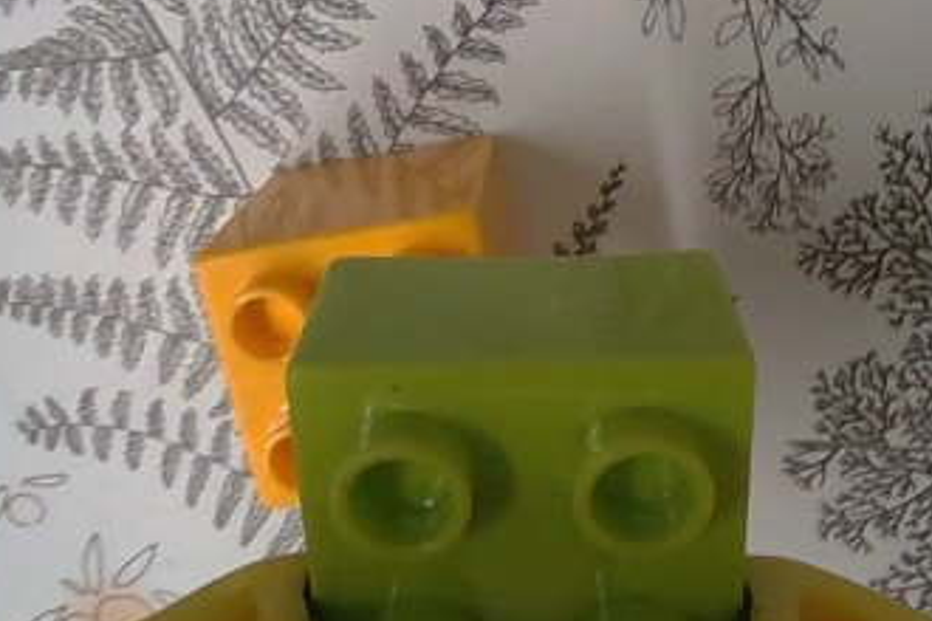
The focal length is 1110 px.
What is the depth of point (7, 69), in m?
0.15
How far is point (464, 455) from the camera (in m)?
0.08
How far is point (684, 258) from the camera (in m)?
0.09
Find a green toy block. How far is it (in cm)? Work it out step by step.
Position in the image: (521, 430)
Edges: (309, 567), (744, 567)
Size in the image = 744 − 309 = 435 px
Physical size ≈ 3.2 cm
Distance from the camera = focal length × physical size / size in the image = 1110 × 3.2 / 435 = 8.2 cm
